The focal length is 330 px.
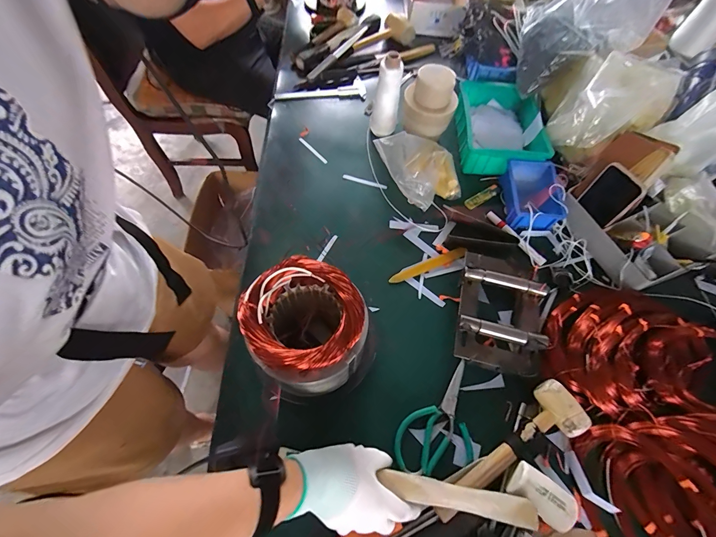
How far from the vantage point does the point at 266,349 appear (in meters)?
0.364

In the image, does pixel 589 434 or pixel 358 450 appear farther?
pixel 589 434

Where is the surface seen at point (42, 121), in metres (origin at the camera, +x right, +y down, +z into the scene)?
(-0.194, -0.090, 0.202)

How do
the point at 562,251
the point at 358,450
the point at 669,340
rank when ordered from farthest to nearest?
the point at 562,251, the point at 669,340, the point at 358,450

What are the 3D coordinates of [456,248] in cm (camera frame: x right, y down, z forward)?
(19.0, -4.0, 63.8)

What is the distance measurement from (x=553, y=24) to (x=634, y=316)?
2.037ft

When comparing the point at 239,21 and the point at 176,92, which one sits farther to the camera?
the point at 176,92

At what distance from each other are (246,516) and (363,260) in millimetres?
419

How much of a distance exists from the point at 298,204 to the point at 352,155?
19.1 centimetres

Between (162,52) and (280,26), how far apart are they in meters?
0.448

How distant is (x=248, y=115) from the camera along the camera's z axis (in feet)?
4.031

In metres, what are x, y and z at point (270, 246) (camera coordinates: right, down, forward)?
(-0.169, -0.042, 0.631)

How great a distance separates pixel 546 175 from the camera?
673mm

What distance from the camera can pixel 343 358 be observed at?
15.33 inches

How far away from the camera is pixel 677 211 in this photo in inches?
22.65

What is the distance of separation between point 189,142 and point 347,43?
4.293 ft

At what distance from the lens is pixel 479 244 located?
0.629 meters

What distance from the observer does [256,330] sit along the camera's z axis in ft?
1.202

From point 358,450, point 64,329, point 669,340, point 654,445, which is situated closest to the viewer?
point 64,329

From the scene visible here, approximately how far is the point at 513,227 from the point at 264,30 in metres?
1.179

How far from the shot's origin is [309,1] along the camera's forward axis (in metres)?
1.030

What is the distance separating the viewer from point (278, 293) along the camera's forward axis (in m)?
0.422

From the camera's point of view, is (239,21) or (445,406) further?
(239,21)
